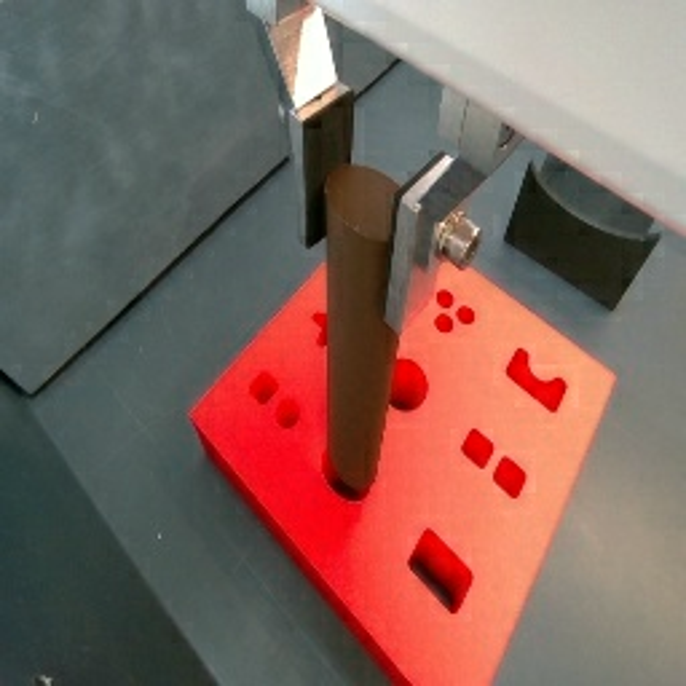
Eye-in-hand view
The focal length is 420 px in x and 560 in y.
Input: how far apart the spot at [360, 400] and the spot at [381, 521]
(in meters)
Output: 0.101m
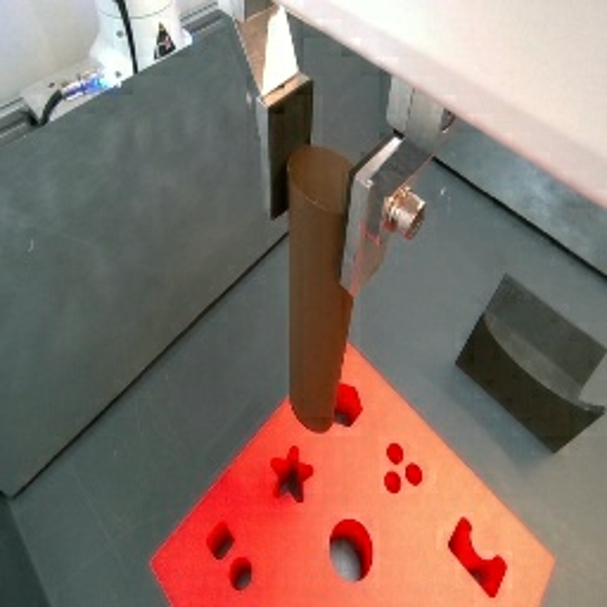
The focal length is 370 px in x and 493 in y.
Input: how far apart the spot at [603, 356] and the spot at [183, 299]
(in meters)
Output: 0.469m
